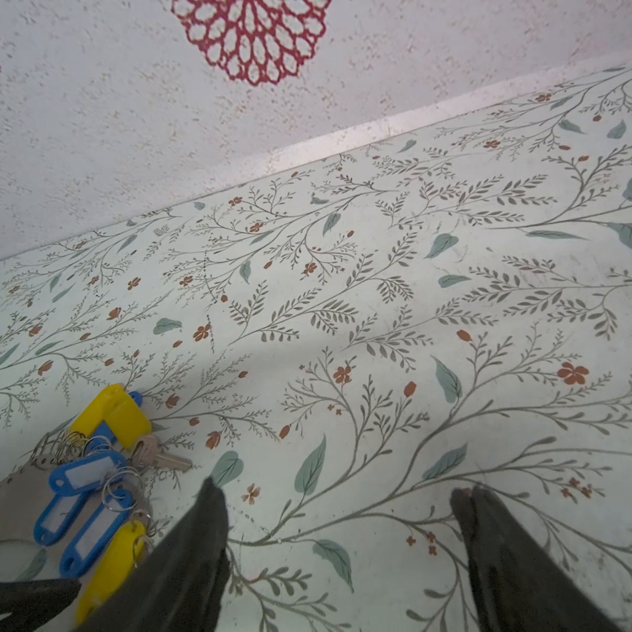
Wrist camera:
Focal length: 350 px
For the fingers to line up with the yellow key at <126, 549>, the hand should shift thirteen centimetres to the left.
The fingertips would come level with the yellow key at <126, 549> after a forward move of six centimetres.
